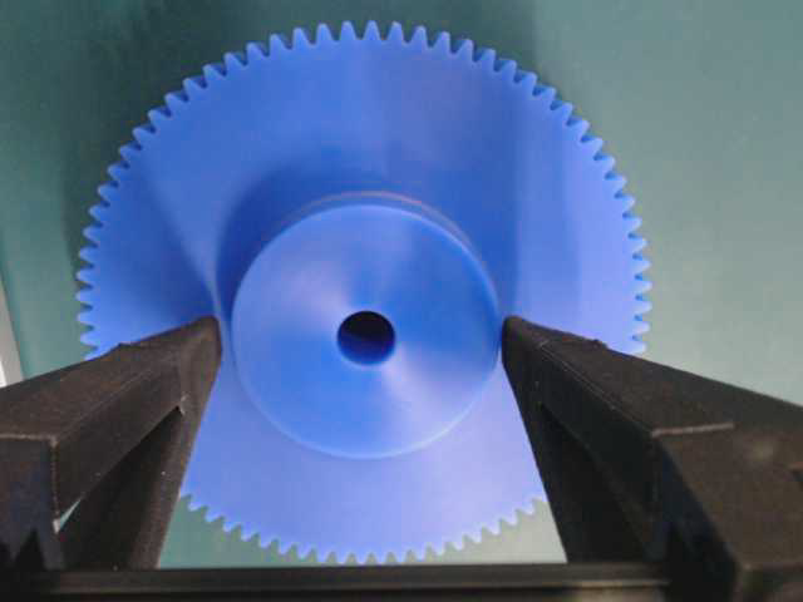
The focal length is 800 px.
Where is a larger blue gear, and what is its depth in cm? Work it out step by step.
Pixel: (321, 181)
Opposite edges: (223, 64), (521, 508)
Apparent span = √((521 − 223)² + (508 − 64)²) = 535 px
Physical span ≈ 11.9 cm
Distance = focal length × physical span ÷ apparent span = 800 × 11.9 ÷ 535 = 17.8 cm
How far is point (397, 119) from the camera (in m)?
0.16
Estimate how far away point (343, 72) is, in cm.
15.8
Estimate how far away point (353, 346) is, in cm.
17.0
